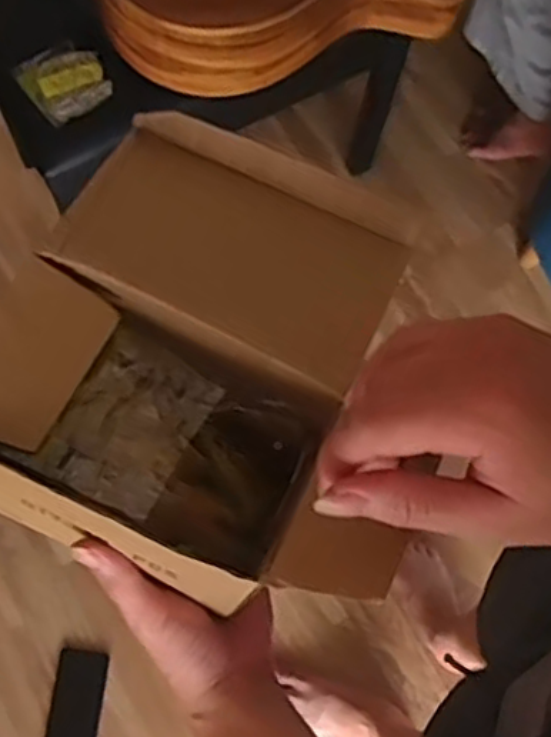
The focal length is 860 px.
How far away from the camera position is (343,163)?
167.2 centimetres

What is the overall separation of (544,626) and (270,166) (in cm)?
36.9

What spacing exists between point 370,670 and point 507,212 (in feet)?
3.02

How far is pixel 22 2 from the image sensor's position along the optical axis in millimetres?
1193

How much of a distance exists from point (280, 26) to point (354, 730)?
3.265 feet

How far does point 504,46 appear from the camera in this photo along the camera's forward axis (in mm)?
1554

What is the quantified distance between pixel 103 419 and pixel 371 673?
1095 mm

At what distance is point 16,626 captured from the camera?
138.4 cm

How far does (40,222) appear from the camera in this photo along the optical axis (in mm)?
1676

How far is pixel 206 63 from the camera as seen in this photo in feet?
3.40

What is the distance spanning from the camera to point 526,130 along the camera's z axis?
1575 millimetres

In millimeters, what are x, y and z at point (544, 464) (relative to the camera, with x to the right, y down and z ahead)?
(87, 31, 278)

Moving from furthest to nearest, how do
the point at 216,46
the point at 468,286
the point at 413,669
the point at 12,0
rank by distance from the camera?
the point at 468,286 → the point at 413,669 → the point at 12,0 → the point at 216,46

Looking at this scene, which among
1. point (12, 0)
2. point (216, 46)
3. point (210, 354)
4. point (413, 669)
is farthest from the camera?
point (413, 669)

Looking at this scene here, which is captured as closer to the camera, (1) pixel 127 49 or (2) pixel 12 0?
(1) pixel 127 49

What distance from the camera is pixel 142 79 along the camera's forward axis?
3.642ft

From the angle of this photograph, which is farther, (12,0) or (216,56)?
(12,0)

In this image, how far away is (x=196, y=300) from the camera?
1.335 feet

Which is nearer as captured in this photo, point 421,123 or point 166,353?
point 166,353

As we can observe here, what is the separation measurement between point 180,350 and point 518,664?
1.115 ft

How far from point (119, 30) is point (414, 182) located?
803mm

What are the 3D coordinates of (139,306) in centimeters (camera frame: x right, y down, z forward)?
(-6.5, -2.9, 40.6)

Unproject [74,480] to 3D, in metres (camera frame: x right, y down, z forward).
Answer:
(-0.088, 0.049, 0.368)
